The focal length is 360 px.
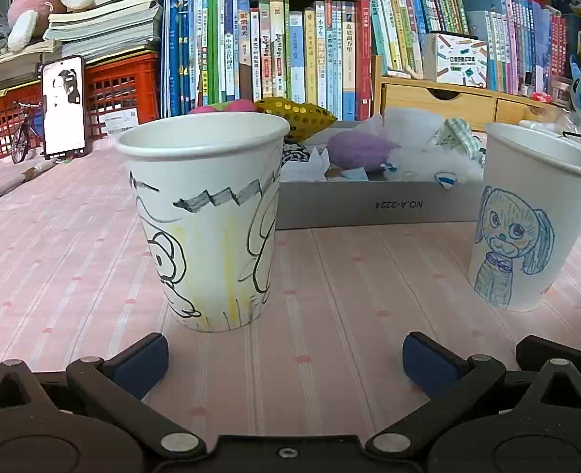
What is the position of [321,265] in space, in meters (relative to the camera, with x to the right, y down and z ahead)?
(0.018, 0.017, 0.216)

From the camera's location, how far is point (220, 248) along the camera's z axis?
5.62 inches

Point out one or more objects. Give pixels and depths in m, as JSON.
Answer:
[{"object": "phone", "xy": [63, 106], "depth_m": 0.455}, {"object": "grey shallow box", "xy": [367, 201], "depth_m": 0.247}]

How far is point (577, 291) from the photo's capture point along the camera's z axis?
7.34 inches

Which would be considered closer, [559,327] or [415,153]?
[559,327]

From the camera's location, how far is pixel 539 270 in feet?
0.52

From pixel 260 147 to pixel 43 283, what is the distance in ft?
0.57

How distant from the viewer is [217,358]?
151 millimetres

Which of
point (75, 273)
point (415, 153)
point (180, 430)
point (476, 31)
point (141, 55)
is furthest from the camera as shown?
point (476, 31)

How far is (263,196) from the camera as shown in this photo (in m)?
0.14

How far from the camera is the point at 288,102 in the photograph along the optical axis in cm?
33.4

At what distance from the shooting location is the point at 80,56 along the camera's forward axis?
0.44 m

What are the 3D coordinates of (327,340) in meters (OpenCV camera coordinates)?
(0.017, 0.048, 0.161)

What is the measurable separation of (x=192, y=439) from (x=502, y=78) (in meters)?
0.79

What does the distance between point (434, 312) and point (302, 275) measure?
77mm

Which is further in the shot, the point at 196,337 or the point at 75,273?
the point at 75,273

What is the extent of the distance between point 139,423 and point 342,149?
0.29 meters

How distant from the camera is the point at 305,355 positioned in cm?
15.3
